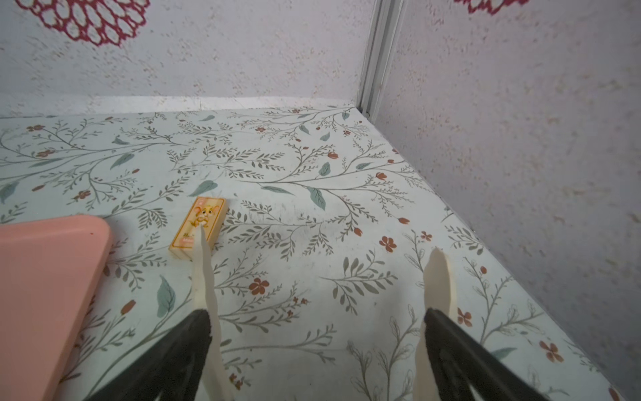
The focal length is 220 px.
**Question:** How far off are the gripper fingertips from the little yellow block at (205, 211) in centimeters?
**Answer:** approximately 16.3 cm

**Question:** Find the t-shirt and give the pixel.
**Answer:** not in frame

